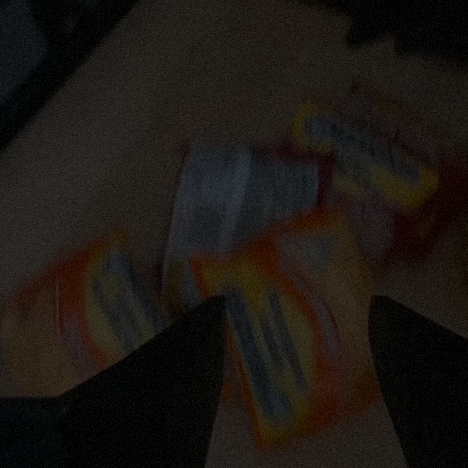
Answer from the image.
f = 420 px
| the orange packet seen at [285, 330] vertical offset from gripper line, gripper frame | 9.3 cm down |
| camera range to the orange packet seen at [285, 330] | 27.1 cm |
